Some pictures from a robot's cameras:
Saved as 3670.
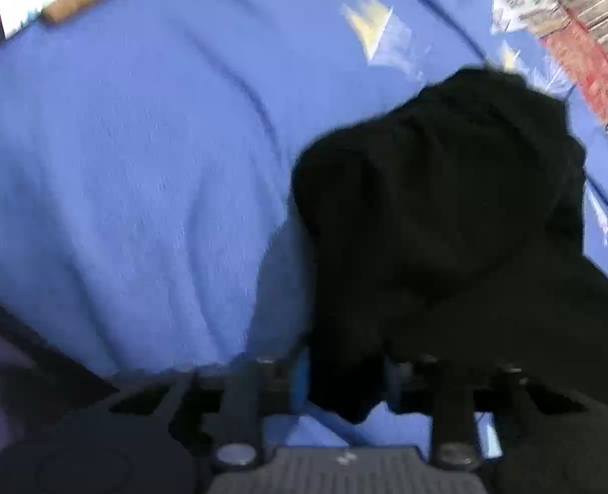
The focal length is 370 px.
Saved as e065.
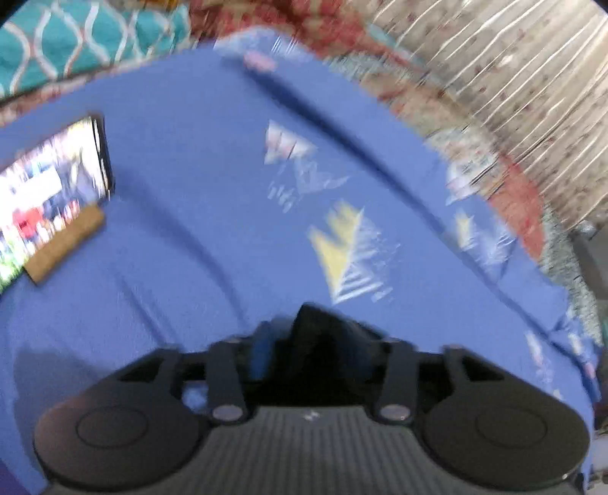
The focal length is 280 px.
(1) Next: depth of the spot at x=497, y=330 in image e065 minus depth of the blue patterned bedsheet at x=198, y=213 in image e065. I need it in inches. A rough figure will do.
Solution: about 6 inches
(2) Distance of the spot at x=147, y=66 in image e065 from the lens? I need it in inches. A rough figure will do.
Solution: about 12 inches
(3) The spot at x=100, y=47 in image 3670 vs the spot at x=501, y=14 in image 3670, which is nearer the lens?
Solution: the spot at x=100, y=47 in image 3670
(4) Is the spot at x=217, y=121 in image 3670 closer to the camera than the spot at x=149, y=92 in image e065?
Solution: yes
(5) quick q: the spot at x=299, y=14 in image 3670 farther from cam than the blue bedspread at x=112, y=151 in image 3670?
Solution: yes
